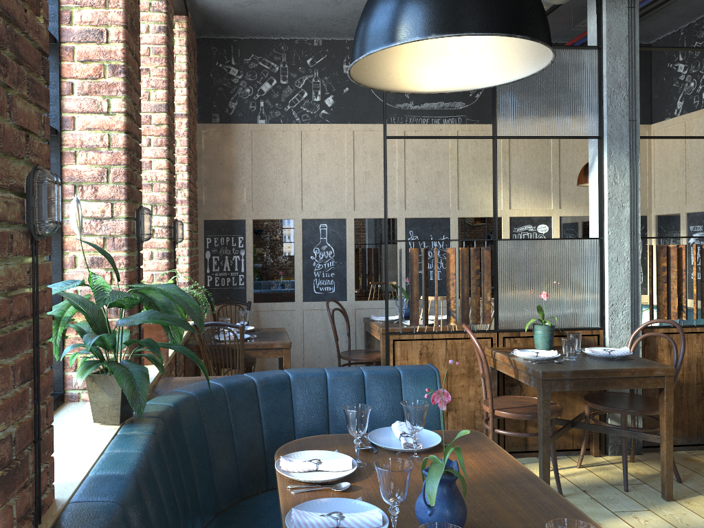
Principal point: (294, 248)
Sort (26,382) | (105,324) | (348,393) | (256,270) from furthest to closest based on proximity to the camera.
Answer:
1. (256,270)
2. (348,393)
3. (105,324)
4. (26,382)

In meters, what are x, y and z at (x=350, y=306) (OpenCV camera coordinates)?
(0.52, 0.54, 5.63)

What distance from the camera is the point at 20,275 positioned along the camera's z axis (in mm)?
1200

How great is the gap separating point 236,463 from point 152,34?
2.43m

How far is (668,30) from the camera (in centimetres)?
554

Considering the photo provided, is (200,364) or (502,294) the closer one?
(200,364)

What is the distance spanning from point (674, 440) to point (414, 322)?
1.93 m

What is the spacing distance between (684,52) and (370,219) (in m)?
3.16

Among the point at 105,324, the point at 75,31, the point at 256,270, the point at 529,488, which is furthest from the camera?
the point at 256,270

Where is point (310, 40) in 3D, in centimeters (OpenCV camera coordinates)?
(14, -192, 562)

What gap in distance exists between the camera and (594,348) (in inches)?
146

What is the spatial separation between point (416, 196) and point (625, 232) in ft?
6.68

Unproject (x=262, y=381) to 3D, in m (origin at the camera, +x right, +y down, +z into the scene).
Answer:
(-0.14, 0.59, 2.67)

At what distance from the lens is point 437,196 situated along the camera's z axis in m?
5.69

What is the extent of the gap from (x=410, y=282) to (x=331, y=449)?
188 centimetres

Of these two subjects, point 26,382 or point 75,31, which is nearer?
point 26,382

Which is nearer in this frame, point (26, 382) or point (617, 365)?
point (26, 382)

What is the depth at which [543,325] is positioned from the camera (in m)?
3.84

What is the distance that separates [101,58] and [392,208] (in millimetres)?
3766

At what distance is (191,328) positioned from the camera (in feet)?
6.52

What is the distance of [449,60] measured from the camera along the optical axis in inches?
72.3

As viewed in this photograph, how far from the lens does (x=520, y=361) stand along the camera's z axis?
3443 millimetres

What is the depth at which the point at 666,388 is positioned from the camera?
10.6 feet
